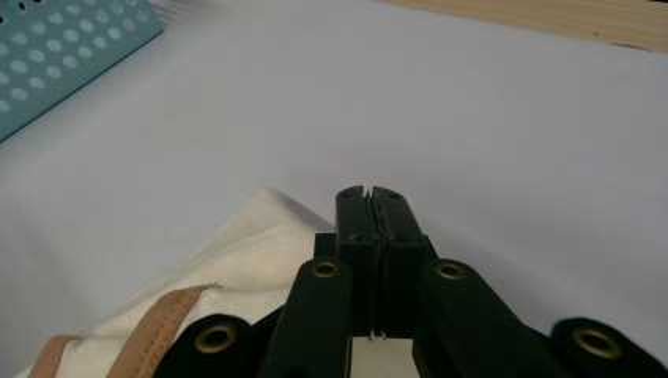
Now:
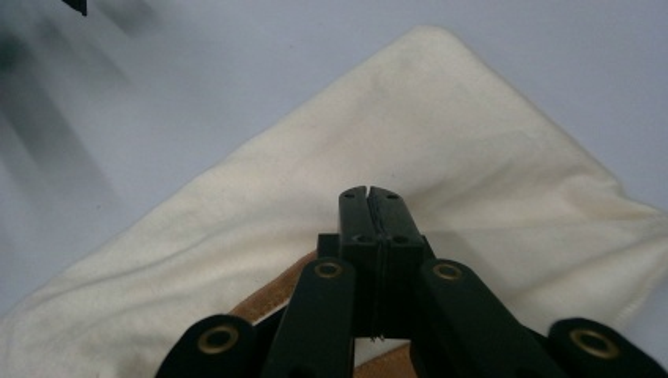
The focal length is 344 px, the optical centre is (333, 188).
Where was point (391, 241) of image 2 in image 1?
on the gripper
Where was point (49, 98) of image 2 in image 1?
out of view
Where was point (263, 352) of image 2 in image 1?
on the gripper
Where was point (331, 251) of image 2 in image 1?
on the gripper
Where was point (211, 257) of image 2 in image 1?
out of view
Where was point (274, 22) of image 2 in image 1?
[168, 211]
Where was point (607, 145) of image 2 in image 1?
hidden
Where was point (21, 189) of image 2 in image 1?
out of view
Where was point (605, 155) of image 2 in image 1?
hidden
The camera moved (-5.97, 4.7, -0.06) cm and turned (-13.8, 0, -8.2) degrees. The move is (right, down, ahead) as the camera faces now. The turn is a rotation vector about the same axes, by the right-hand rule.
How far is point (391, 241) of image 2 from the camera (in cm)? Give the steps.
Same point in image 1: it moves with the camera, so can't triangulate
Depth ≈ 7.5 cm
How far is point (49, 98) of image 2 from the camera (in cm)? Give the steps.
Same point in image 1: out of view, so can't triangulate
Depth ≈ 19.6 cm
